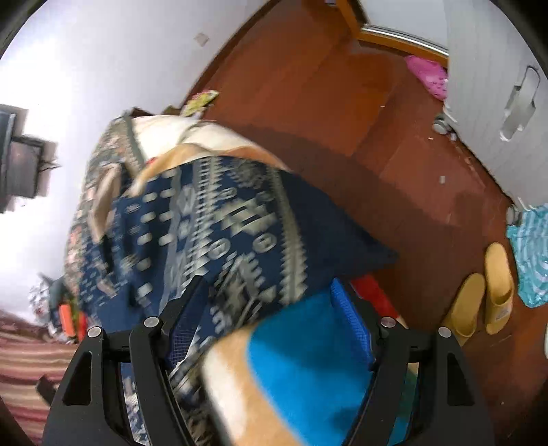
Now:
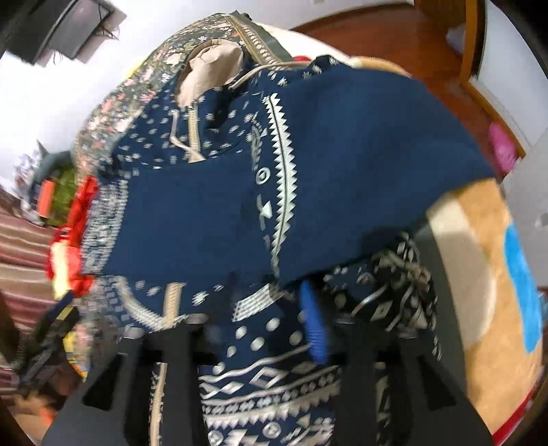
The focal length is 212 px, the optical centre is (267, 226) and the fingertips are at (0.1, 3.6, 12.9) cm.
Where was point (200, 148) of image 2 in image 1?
[111, 288]
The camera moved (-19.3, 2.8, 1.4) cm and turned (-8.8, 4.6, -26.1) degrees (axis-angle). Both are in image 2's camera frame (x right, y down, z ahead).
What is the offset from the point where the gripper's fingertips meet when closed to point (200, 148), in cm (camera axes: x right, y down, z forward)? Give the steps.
Match in image 1: (111, 288)
Lens distortion: too large to triangulate
Estimated depth ≈ 21.6 cm
Right of the camera ≈ -7.4 cm
Down from the camera ≈ -8.7 cm
From the fingertips = (right, down, depth) - fingertips = (-7.4, -8.7, 21.6) - (0.1, 3.6, 12.9) = (-7.5, -12.3, 8.7) cm
Between the fingers? no
